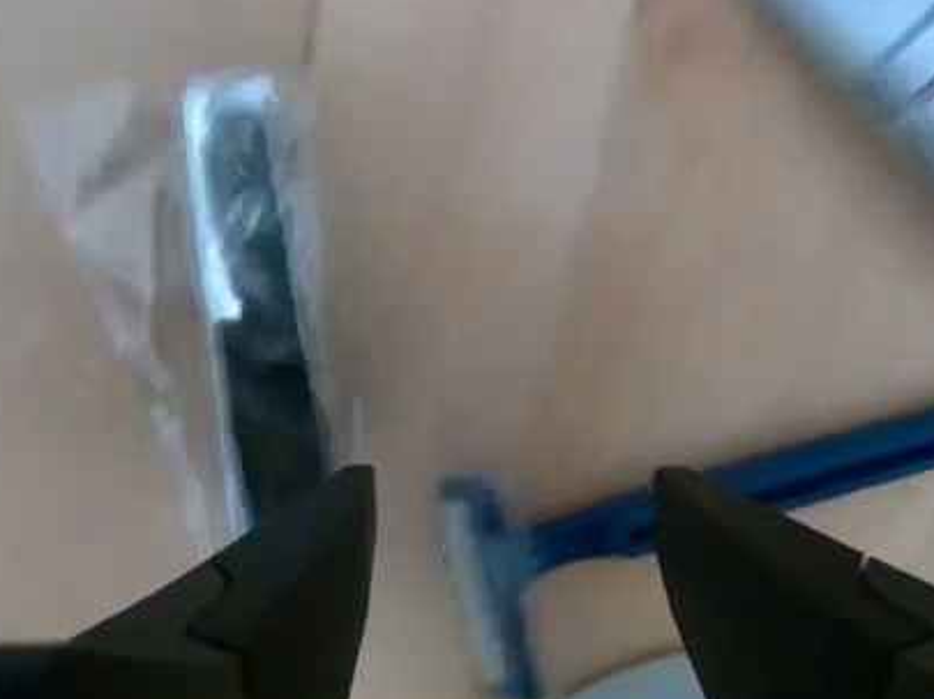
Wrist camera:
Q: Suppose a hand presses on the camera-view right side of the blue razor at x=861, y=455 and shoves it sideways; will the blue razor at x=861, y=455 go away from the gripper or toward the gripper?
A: toward the gripper
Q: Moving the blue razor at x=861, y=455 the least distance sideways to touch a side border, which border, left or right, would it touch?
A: right
